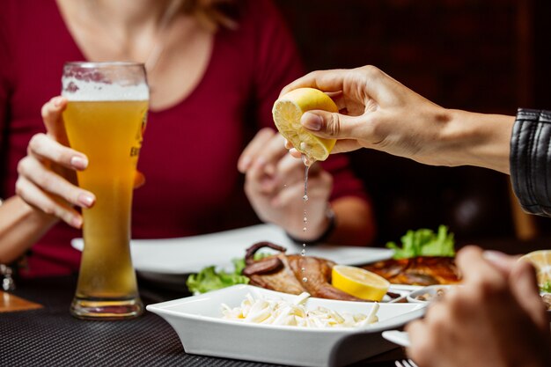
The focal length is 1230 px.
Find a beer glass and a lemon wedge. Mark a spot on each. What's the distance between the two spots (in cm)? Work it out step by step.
Beer glass: pixel (107, 179), depth ≈ 104.4 cm
Lemon wedge: pixel (293, 125), depth ≈ 95.5 cm
Offset in the image plane ≈ 16.2 cm
Depth offset = 104.4 - 95.5 = 8.9 cm
Total distance = sqrt(offset in the image plane^2 + depth offset^2) = sqrt(16.2^2 + 8.9^2) = 18.5 cm
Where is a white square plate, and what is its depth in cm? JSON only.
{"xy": [230, 248], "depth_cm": 124.1}
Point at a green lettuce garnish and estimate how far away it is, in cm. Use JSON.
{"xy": [219, 276], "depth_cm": 107.3}
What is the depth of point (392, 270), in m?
1.097
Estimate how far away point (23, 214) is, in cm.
119.8
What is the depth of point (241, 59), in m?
1.557
